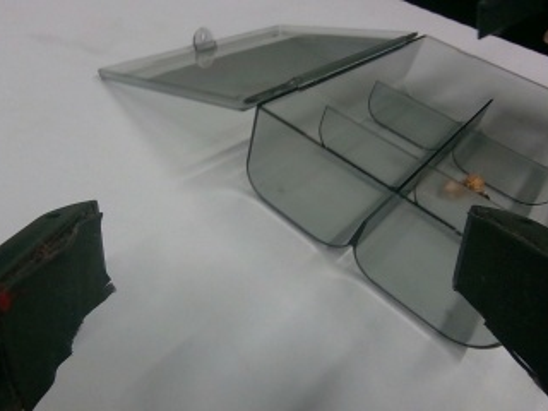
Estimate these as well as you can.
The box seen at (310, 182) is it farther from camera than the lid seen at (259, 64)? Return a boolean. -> false
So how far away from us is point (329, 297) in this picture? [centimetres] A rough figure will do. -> 15
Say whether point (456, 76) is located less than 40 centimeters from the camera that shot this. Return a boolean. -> true
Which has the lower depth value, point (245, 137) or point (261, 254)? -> point (261, 254)
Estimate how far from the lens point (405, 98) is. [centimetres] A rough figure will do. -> 28
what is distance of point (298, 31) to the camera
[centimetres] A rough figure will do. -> 35
